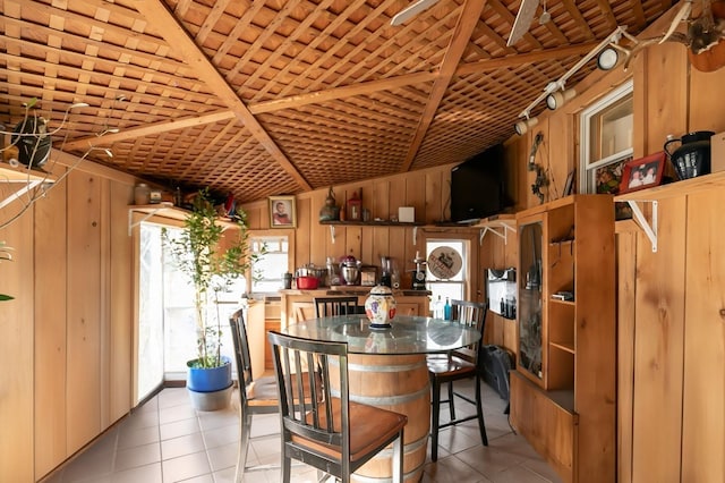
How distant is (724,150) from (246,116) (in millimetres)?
2294

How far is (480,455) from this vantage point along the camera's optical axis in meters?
2.57

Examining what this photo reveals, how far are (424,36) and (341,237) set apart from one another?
2.82m

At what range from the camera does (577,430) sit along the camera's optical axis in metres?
2.17

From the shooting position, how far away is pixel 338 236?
14.6 feet

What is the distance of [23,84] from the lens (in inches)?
66.2

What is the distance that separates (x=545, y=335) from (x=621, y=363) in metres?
0.47

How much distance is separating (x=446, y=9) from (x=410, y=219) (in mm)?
2782

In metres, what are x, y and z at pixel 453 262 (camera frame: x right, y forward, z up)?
(1.13, 4.57, -0.26)

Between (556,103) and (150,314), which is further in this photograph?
(150,314)

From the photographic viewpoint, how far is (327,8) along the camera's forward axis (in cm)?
161

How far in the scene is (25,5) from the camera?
129cm

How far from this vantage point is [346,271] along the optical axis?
4.25 m

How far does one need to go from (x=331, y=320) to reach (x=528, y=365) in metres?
1.58

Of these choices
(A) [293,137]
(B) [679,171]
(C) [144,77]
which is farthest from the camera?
(A) [293,137]

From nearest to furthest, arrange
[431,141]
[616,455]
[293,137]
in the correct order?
[616,455], [293,137], [431,141]

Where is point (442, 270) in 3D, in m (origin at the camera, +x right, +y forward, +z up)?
(0.98, 4.54, -0.36)

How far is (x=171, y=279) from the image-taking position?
4.00 meters

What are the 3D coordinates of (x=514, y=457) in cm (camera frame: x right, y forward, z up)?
(105, 254, -149)

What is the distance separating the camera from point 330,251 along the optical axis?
4.47 m

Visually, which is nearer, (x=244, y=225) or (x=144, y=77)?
(x=144, y=77)

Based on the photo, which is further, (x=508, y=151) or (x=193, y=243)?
(x=508, y=151)

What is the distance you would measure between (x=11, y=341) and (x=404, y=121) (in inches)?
112
